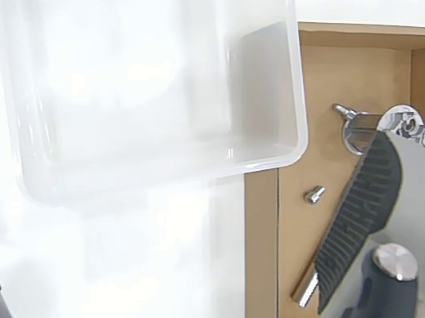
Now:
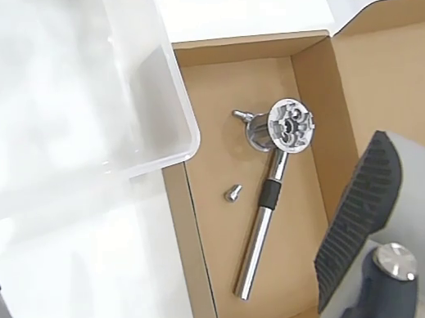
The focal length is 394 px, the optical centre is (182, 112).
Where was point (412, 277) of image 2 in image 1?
on the gripper
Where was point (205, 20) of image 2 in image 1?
out of view
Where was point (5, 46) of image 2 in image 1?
out of view
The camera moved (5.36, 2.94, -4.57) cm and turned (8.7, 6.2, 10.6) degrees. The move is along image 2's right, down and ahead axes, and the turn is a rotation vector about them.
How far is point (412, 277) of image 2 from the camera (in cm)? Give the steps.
In image 1: it moves with the camera, so can't triangulate
Depth ≈ 7.2 cm
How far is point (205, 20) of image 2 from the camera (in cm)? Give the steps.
In image 1: out of view, so can't triangulate
Depth ≈ 46.3 cm
